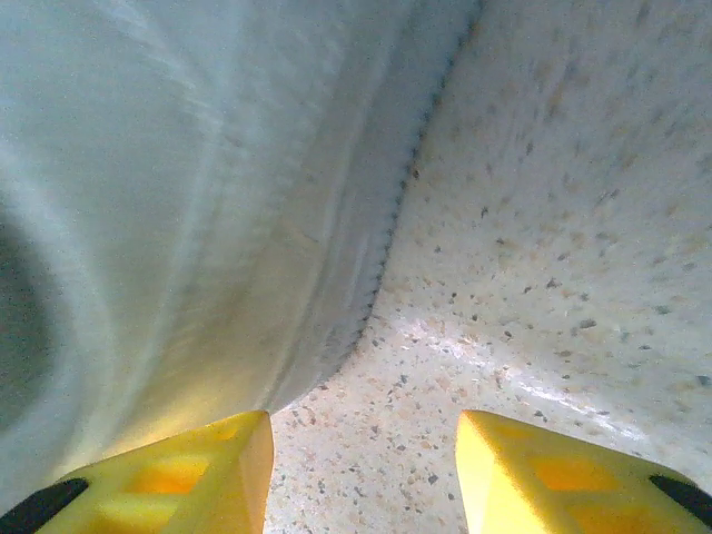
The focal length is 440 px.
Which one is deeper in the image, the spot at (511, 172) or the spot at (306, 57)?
the spot at (511, 172)
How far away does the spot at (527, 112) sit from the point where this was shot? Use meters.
0.105 m
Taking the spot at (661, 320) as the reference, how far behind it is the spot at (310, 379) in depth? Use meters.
0.041 m
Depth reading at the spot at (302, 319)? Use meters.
0.108 m
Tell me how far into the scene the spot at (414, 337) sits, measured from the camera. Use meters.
0.133 m
